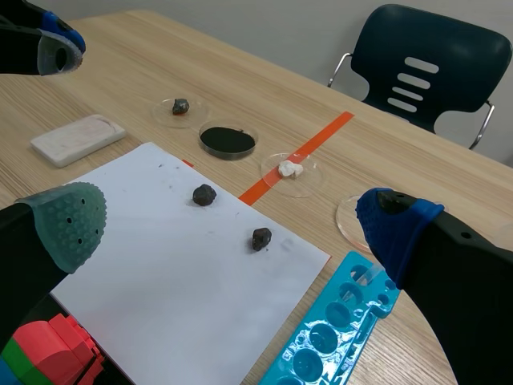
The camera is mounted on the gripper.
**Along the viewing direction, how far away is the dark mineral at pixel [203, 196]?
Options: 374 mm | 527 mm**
374 mm

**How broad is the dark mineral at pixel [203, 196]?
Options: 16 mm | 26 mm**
26 mm

